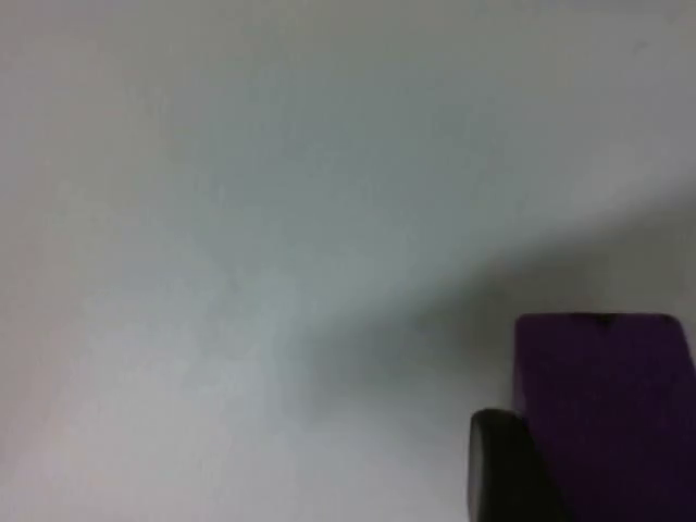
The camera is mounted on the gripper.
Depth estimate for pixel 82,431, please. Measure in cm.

15.0 centimeters

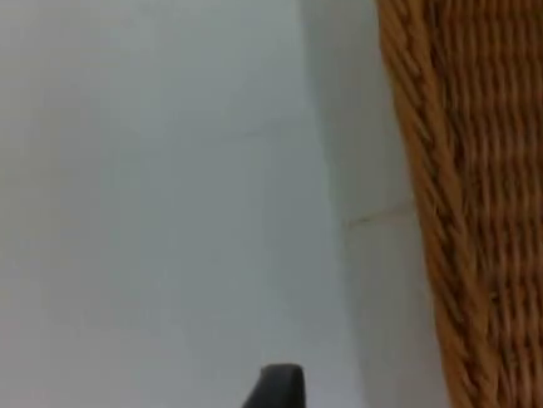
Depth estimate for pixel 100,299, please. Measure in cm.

29.3 centimeters

